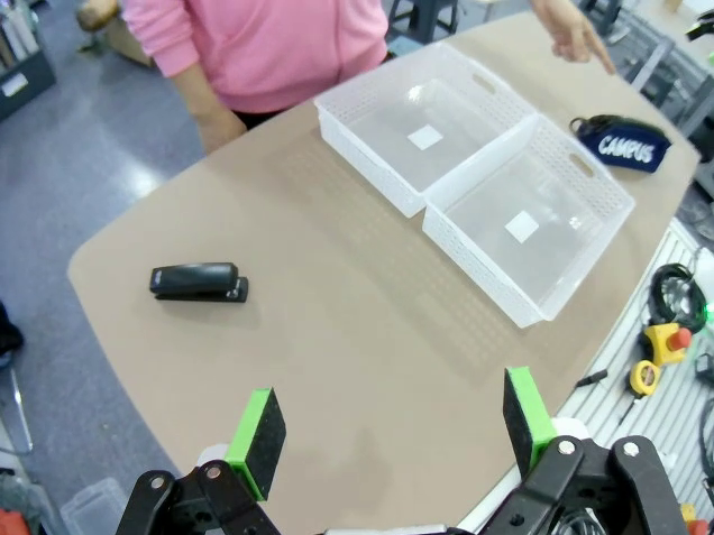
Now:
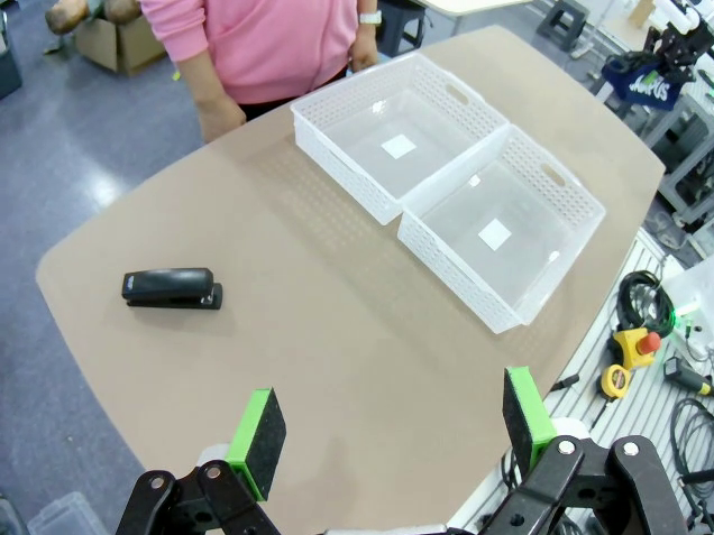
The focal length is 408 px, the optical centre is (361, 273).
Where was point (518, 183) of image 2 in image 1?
[546, 174]
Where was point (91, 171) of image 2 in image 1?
[128, 164]
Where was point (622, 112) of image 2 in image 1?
[660, 99]
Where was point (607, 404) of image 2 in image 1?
[636, 401]
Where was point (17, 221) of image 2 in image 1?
[54, 215]
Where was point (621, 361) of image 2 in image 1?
[651, 357]
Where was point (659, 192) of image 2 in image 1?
[696, 181]
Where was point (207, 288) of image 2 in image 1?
[231, 282]
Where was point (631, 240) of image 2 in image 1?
[663, 232]
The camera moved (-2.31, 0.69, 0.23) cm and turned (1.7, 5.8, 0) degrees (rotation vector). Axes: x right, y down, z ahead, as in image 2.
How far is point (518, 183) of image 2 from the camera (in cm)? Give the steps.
In image 1: (546, 174)
Lens distortion: too large to triangulate
Depth ≈ 65.4 cm
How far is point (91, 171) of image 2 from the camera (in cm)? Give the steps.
In image 1: (128, 164)
Lens distortion: too large to triangulate
Depth ≈ 153.8 cm
